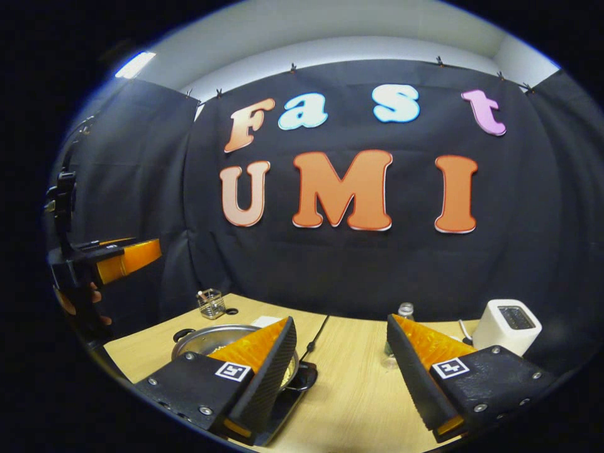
[request] If I'm looking through this camera, how far away is the spot at x=412, y=192?
[reply] Somewhere near 22.8in.
[request] Find the real distance, not the image one, between the spot at x=412, y=192 and the spot at x=170, y=175.
[reply] It comes to 46.6in.
[request] Please compare the spot at x=368, y=289 and the spot at x=227, y=374 and say which is nearer to the camera.
[reply] Should be the spot at x=227, y=374.
[request] In terms of distance to the camera, which is greater: the spot at x=359, y=236 or the spot at x=251, y=194?
[reply] I think the spot at x=251, y=194.
[request] Would you say the spot at x=170, y=175 is behind the spot at x=450, y=126, depth-wise, from the camera's view? (yes/no)
[reply] yes
[request] What's the spatial distance between the spot at x=368, y=289 and the spot at x=450, y=126?
[reply] approx 28.4in
[request] How distant is the spot at x=251, y=194 from the spot at x=227, y=374?
[reply] Somewhere around 33.7in.
